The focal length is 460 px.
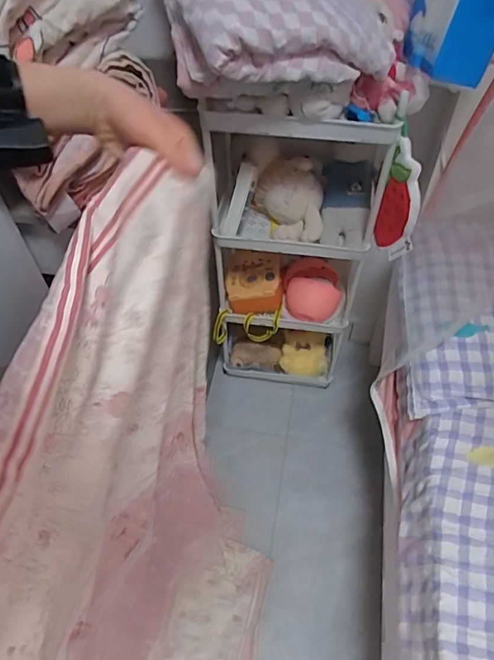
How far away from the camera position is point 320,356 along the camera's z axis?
1.493 metres

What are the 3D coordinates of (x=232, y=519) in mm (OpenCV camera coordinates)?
(-40, 503, 1193)

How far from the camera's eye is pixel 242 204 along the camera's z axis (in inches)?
38.73

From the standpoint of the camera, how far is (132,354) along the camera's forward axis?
0.431m

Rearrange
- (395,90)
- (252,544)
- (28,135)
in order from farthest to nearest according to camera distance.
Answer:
(252,544)
(395,90)
(28,135)

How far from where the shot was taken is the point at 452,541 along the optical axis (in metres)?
0.703

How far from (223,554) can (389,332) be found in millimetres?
698

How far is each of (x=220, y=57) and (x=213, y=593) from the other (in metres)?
1.127

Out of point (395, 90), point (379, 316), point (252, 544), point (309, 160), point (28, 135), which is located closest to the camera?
point (28, 135)

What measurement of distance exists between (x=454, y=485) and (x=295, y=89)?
0.685 m

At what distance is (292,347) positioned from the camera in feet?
4.831

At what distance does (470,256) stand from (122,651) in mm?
1034

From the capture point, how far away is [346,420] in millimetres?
1434

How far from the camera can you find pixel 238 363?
1.478 metres

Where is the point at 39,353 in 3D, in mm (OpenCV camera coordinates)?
(-147, 17, 323)

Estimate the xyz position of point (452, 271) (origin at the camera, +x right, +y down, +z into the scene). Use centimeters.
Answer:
(42.8, -12.1, 96.0)

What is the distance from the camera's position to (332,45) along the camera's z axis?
25.59 inches

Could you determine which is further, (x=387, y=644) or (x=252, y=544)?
(x=252, y=544)

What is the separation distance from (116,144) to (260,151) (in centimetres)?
60.1

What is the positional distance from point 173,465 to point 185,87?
63.8cm

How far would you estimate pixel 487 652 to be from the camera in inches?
23.96

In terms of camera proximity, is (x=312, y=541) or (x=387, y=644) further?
(x=312, y=541)

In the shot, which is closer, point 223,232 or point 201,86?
point 201,86
